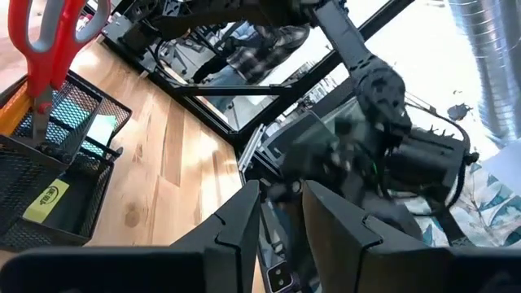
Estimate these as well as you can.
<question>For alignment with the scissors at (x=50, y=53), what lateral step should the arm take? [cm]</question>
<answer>16 cm left</answer>
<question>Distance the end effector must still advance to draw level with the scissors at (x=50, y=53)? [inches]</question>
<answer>approximately 4 in</answer>
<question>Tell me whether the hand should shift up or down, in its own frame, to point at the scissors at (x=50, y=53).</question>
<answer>up</answer>
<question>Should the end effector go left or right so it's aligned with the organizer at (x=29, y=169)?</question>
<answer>left</answer>
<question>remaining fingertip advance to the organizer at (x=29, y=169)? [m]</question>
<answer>approximately 0.05 m</answer>
